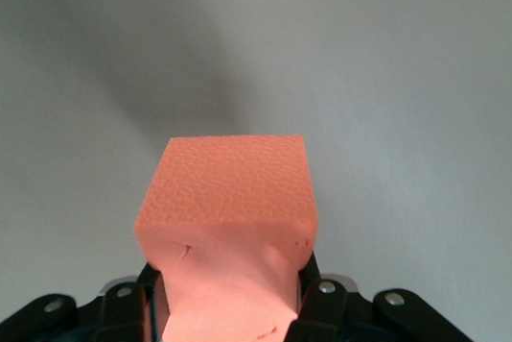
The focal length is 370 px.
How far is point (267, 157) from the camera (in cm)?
14.8
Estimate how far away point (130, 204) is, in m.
0.289
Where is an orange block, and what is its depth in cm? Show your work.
Position in the image: (225, 223)
Edges: (138, 241), (315, 239)
Size in pixels = √((315 - 138)² + (241 - 239)²) = 177 px
Real size ≈ 5.8 cm
Depth = focal length · real size / size in pixels = 370 · 5.8 / 177 = 12.1 cm
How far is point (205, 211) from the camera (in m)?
0.123
